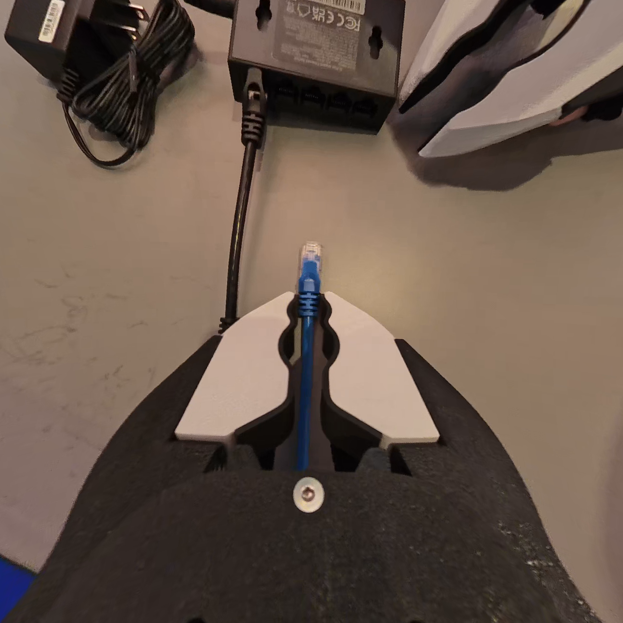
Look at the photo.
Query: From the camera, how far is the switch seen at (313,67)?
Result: Close to 4.9 inches.
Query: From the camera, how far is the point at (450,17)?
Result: Close to 4.5 inches.
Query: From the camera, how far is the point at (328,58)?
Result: Close to 5.0 inches.
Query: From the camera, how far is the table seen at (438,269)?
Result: Close to 5.9 inches.
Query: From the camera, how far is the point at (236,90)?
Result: Close to 5.3 inches.
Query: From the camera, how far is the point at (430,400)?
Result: Close to 2.9 inches.
